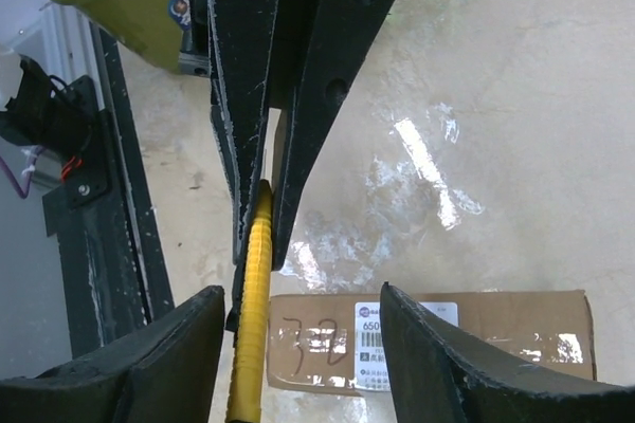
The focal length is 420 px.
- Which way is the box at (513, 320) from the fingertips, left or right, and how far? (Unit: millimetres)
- Roughly 145 millimetres right.
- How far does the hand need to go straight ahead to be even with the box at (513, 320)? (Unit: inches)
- 2.3 inches or so.
